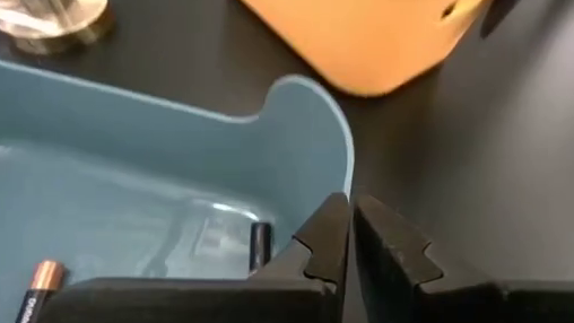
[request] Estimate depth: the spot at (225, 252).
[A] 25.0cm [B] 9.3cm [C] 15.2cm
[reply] [A] 25.0cm
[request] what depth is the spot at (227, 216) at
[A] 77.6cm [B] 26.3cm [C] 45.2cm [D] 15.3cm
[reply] [B] 26.3cm
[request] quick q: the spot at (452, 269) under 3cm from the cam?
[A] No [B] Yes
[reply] [A] No
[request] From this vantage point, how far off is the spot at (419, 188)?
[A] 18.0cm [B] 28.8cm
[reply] [B] 28.8cm
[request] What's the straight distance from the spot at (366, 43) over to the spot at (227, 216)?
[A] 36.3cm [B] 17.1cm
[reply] [B] 17.1cm
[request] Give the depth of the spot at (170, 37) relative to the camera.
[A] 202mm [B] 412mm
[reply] [B] 412mm
